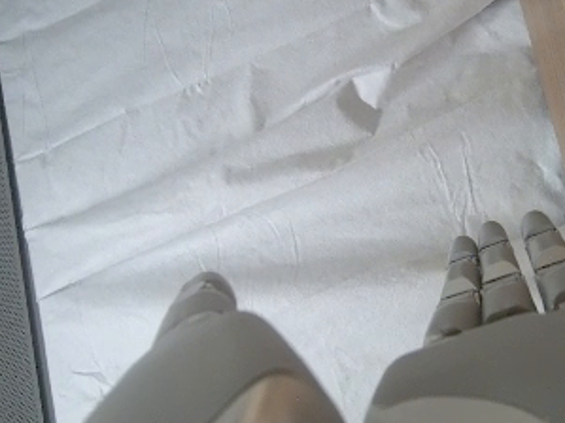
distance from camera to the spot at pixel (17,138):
87.7cm.
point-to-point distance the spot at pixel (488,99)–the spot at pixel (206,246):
46.1cm.
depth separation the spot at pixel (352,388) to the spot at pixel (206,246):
12.0cm.
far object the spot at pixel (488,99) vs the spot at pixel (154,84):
The spot at pixel (154,84).
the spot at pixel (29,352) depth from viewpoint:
148.8cm.
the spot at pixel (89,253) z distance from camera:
77.6cm.
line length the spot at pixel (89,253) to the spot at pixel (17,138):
24.9cm.
